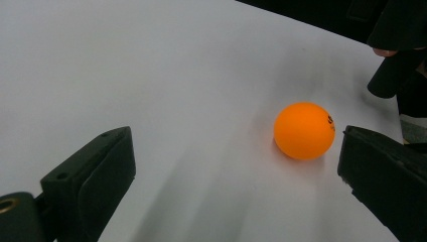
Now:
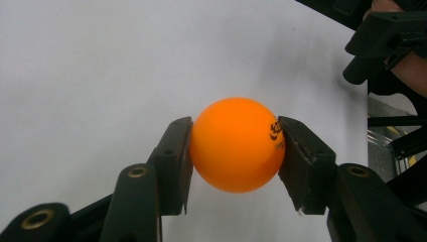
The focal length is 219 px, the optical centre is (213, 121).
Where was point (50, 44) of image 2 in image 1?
[51, 75]
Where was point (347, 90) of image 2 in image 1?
[375, 106]
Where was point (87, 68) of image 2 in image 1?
[83, 95]
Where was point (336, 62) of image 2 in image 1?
[358, 77]
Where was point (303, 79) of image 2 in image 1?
[321, 97]
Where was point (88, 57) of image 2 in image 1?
[86, 86]
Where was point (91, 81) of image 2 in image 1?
[85, 108]
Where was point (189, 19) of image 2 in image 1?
[194, 46]
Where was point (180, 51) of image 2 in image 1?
[183, 76]
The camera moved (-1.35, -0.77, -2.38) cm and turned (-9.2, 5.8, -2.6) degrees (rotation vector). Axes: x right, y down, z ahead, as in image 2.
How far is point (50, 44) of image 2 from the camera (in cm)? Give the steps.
In image 1: (51, 75)
Lens distortion: small
Corrected for the turn = (51, 75) rotated by (9.2, -5.8, 2.6) degrees = (7, 21)
Disparity in x = 7 - 50 = -43 px
Pixels from centre = 7 - 213 = -206 px
Depth = (focal length · move right - pixels from centre · move ahead) / disparity = (219 · (-1.35) - (-206) · (-2.38)) / (-43) = (-295.65 - 490.28) / (-43) = -785.93 / (-43) = 18.3 cm
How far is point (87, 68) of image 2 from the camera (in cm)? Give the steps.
In image 1: (83, 95)
Lens distortion: small
Corrected for the turn = (83, 95) rotated by (9.2, -5.8, 2.6) degrees = (48, 48)
Disparity in x = 48 - 87 = -39 px
Pixels from centre = 48 - 213 = -165 px
Depth = (focal length · move right - pixels from centre · move ahead) / disparity = (219 · (-1.35) - (-165) · (-2.38)) / (-39) = (-295.65 - 392.7) / (-39) = -688.35 / (-39) = 17.7 cm
